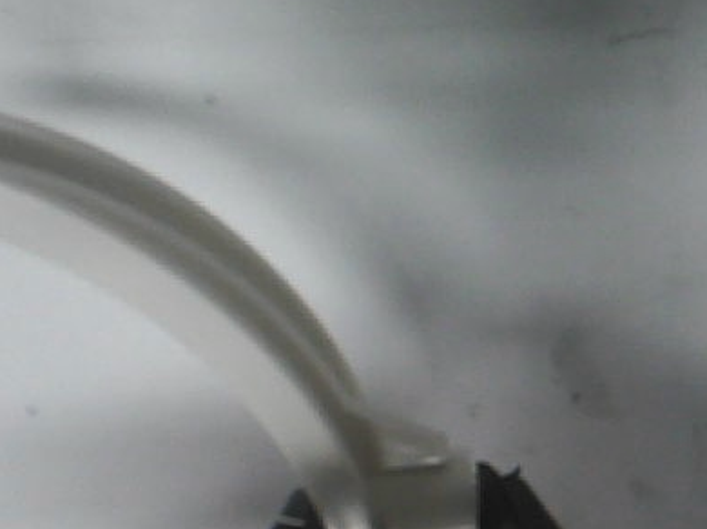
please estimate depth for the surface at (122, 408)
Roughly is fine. 150 mm
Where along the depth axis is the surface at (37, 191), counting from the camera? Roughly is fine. 88 mm
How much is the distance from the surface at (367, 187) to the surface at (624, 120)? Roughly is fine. 40 mm
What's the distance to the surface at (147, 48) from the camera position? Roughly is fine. 138 mm
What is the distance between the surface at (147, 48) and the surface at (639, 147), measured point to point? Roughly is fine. 75 mm
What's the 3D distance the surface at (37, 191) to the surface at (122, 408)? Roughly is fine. 70 mm
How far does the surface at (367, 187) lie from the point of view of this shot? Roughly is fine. 139 mm
